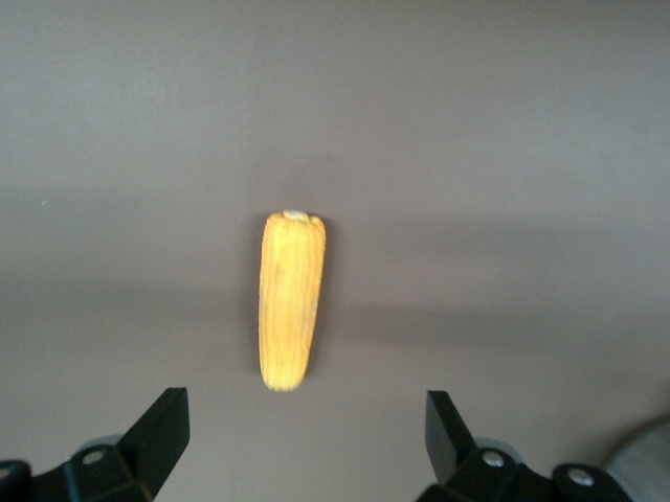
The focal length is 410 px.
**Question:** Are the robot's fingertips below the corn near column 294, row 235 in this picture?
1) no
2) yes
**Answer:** 2) yes

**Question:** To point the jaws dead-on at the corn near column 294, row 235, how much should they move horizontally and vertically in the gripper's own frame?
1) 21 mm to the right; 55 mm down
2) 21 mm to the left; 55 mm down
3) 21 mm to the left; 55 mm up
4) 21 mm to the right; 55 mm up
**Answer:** 3) 21 mm to the left; 55 mm up

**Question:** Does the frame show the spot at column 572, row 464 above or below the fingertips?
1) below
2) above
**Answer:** 1) below

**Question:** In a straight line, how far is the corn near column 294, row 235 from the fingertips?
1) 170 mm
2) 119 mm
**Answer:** 1) 170 mm

